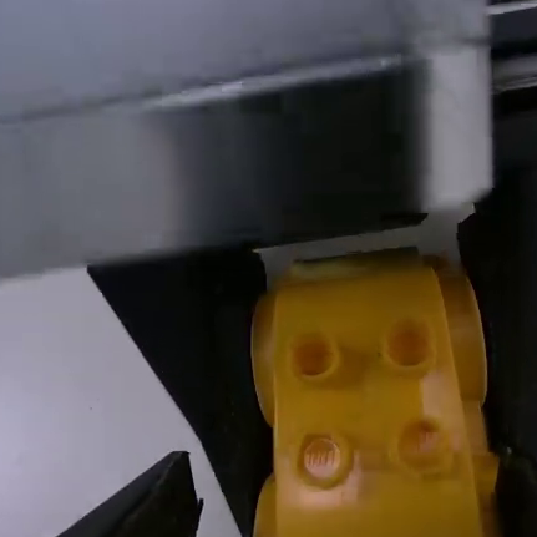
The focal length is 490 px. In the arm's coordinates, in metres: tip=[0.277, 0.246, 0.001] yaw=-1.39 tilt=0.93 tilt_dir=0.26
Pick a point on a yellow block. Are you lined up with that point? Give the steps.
Yellow block: pixel (366, 405)
Spot straight below the gripper: (346, 477)
Offset right in the image: about 0.005 m
Offset up in the image: about 0.010 m
Image right, in the arm's axes = (cos(yaw), sin(yaw)) = (cos(-1.39), sin(-1.39)) = (0.180, -0.984)
Image up, in the arm's axes = (-sin(yaw), cos(yaw)) = (0.984, 0.180)
Move = offset right * image right + offset up * image up = 0.005 * (0.180, -0.984) + 0.010 * (0.984, 0.180) = (0.011, -0.003) m
Target = tip + move = (0.277, 0.246) + (0.011, -0.003) = (0.288, 0.243) m
Distance to move = sqrt(0.011^2 + (-0.003)^2) = 0.011 m
Lined up (within 0.02 m)? 0.011 < 0.02, so yes
